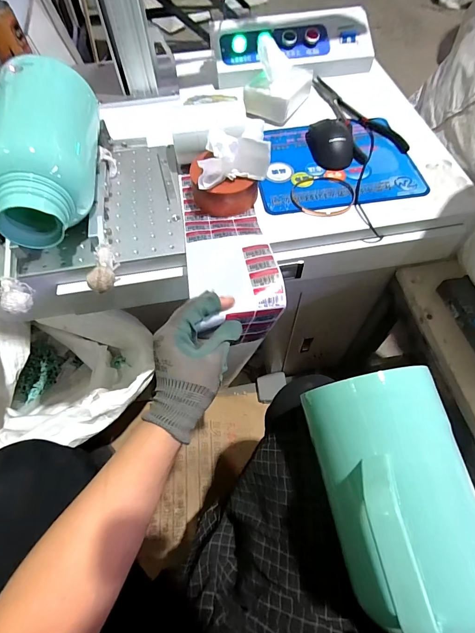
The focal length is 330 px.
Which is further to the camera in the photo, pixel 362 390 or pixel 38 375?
pixel 38 375

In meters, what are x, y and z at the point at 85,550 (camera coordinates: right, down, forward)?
(-0.130, 0.200, 0.286)

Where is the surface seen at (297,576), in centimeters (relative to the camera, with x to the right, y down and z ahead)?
(6.7, 28.8, 37.2)

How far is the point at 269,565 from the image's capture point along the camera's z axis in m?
0.40

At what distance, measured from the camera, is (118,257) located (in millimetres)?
453

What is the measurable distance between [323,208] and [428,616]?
45.3 centimetres

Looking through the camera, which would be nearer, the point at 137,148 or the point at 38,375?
the point at 137,148

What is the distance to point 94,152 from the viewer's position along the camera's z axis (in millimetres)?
473

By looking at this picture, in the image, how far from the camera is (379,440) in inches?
12.36

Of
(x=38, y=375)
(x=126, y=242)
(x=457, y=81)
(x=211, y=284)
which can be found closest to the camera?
(x=211, y=284)

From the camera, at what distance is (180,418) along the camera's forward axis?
0.33 meters

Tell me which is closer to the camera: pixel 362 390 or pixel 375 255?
pixel 362 390

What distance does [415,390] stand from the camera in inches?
13.04

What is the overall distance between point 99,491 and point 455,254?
2.038ft

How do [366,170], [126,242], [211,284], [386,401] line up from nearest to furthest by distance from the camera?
[386,401] < [211,284] < [126,242] < [366,170]

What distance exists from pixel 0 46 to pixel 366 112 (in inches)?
24.53

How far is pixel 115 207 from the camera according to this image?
1.647 feet

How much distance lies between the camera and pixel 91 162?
1.499ft

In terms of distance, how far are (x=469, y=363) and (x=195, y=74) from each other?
74.9 centimetres

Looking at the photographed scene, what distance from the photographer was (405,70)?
2.23 metres

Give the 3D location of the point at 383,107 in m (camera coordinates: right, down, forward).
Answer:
(0.270, -0.385, 0.613)

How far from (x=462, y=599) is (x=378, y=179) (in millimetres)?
511

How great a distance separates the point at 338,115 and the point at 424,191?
0.742 feet
